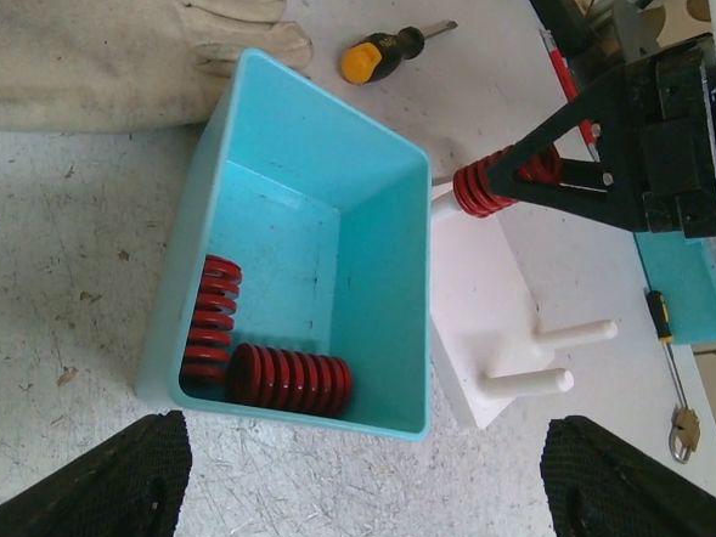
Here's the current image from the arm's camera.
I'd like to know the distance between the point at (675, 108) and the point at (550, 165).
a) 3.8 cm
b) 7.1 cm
b) 7.1 cm
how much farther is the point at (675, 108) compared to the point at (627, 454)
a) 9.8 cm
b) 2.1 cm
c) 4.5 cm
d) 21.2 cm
a) 9.8 cm
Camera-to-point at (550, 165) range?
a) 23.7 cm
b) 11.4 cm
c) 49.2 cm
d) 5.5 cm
a) 23.7 cm
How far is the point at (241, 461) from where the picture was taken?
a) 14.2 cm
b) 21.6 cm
b) 21.6 cm
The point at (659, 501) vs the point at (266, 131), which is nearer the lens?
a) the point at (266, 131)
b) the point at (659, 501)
b) the point at (659, 501)
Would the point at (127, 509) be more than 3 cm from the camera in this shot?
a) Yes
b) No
a) Yes
